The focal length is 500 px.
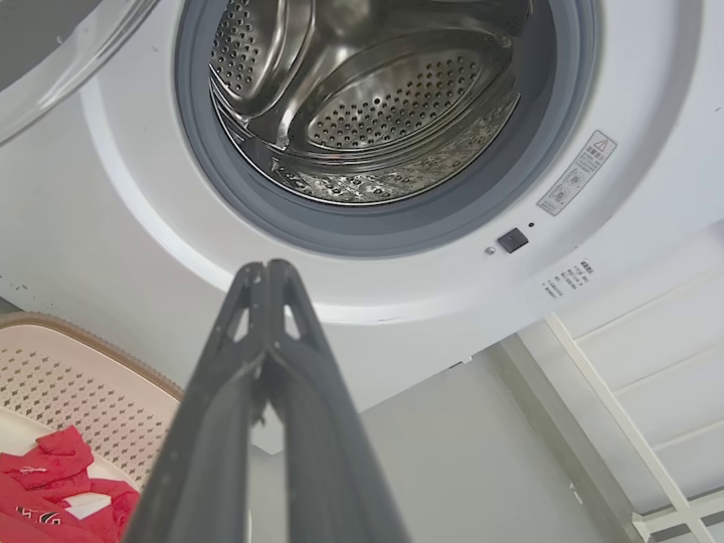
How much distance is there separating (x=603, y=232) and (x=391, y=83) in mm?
437

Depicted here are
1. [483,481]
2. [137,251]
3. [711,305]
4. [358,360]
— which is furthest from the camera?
[711,305]

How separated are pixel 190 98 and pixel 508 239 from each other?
33.8 centimetres

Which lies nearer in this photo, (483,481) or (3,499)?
(3,499)

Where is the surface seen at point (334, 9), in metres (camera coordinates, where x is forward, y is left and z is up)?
(0.717, 0.041, 0.390)

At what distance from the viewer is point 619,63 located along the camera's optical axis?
0.418 m

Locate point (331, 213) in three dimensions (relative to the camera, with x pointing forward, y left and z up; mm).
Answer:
(530, 34, 62)

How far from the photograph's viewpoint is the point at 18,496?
40.3 cm

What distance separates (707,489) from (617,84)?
190.1 centimetres

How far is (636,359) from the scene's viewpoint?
194.8 cm

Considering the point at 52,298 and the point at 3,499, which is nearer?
the point at 3,499

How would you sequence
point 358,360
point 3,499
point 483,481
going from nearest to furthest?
point 3,499, point 358,360, point 483,481

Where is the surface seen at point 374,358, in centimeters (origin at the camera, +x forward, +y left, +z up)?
(60.0, -1.2, -10.2)

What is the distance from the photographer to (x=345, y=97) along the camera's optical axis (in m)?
0.802

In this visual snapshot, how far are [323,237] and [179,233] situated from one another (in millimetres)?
150

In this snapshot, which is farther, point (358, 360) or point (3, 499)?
point (358, 360)

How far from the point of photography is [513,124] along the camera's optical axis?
46.6 cm

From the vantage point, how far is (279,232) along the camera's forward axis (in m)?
0.502

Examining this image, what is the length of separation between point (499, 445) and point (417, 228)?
45.15 inches

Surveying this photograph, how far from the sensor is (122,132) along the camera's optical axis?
0.419m

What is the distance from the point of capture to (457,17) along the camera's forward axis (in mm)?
727

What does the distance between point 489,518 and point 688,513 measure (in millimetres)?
1055

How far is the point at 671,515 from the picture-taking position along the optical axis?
6.184 ft
